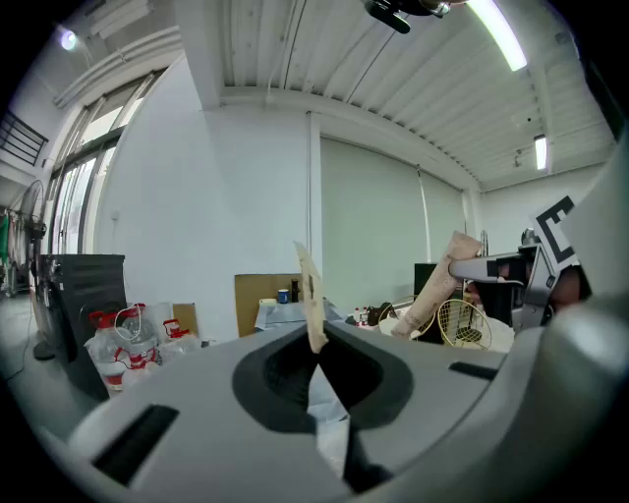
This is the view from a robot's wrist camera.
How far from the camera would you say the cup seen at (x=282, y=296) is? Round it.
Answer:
About 99 centimetres.
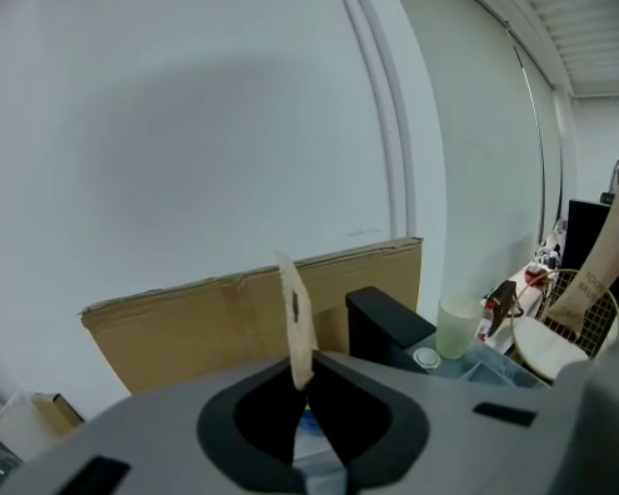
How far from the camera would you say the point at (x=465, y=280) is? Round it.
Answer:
About 65 centimetres.
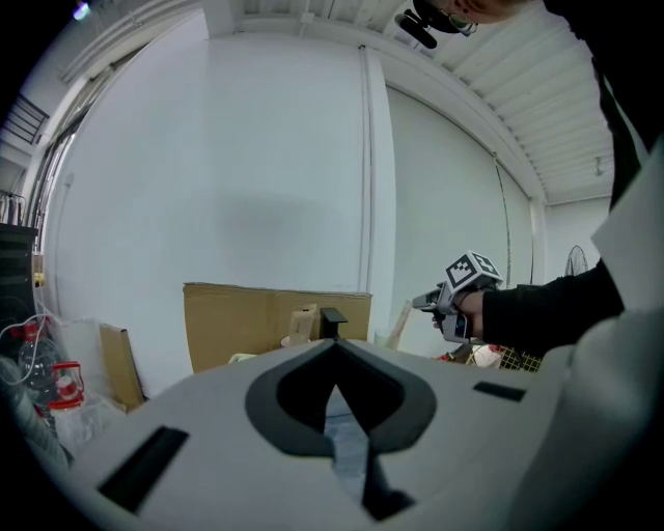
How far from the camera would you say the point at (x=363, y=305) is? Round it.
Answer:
About 49 centimetres.
